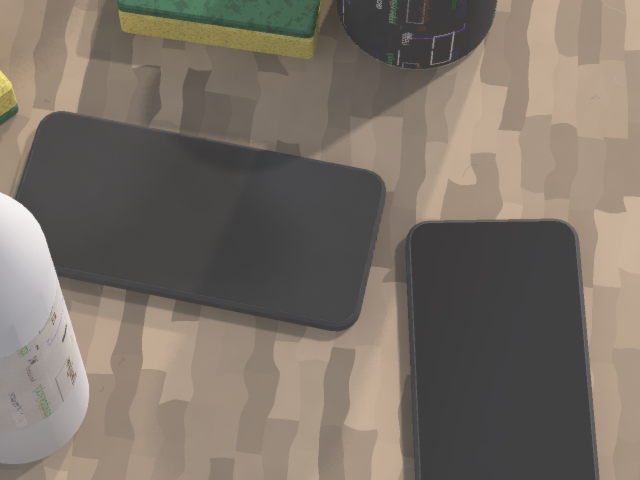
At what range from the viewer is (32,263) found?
25.93 inches

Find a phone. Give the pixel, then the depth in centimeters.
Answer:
(204, 219), 82.1 centimeters

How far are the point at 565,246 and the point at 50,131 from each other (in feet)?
0.77

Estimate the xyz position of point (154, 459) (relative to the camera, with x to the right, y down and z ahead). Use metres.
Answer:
(-0.069, 0.091, 0.783)

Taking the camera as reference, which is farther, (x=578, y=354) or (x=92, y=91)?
(x=92, y=91)

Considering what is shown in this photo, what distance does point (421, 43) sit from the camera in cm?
83.6

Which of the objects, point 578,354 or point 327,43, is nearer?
point 578,354

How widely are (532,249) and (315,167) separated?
4.02 inches

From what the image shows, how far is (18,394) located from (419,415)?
0.17 m

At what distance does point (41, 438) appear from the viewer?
76.3 centimetres

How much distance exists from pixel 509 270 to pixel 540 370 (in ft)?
0.15

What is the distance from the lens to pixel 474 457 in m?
0.78

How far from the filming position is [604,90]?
858 millimetres

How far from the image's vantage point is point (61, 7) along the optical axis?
0.88m

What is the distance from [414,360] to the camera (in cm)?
79.4

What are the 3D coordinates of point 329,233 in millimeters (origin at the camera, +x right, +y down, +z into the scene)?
(4, -3, 818)

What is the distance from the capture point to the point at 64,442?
78.4 cm
